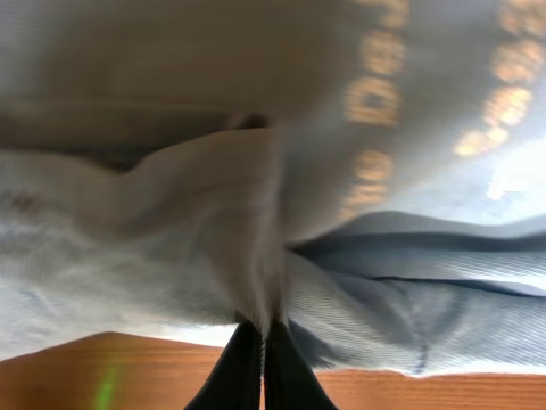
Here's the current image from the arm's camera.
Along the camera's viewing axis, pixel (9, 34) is 3.0 in out.
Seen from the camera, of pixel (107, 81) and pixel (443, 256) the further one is pixel (443, 256).
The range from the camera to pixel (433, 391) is 7.8 in.
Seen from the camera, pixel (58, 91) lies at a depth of 3.3 in.
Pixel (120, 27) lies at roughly 2.9 in from the camera.
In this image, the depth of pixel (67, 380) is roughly 8.3 in.
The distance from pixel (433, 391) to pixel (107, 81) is 8.3 in.
